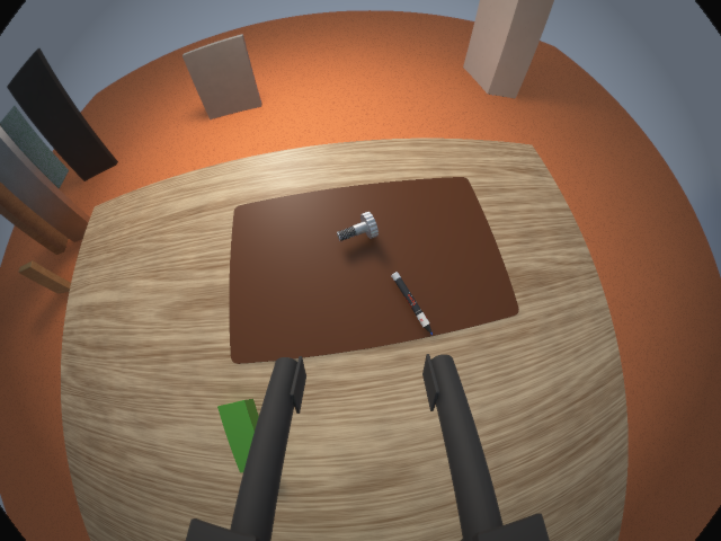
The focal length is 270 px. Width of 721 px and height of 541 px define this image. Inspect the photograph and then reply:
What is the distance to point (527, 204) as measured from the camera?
433mm

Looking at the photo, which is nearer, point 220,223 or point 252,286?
point 252,286

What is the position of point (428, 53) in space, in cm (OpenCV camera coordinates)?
(66.0, -209.9, 193.4)

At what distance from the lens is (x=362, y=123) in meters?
1.411

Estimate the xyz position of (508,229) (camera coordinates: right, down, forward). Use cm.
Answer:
(25.5, -7.1, 40.9)

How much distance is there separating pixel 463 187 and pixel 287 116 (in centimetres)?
145.5

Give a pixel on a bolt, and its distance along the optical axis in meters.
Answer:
[361, 228], 0.373 meters

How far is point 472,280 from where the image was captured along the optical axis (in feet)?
1.217

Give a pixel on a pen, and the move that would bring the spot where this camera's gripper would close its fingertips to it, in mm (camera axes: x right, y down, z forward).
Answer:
(411,302), offset (66, -6, 220)

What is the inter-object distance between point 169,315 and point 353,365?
0.300 metres

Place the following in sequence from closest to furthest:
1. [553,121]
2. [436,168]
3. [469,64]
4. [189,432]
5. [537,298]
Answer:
[189,432]
[537,298]
[436,168]
[553,121]
[469,64]

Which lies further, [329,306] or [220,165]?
[220,165]

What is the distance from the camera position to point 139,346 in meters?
0.323

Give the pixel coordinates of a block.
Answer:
(239, 427)

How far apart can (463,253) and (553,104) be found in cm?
264.2

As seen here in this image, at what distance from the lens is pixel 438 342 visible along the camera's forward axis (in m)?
0.338

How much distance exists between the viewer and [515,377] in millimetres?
315

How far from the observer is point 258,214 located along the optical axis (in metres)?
0.414

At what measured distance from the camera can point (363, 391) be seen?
1.029ft

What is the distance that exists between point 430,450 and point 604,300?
16.46 inches
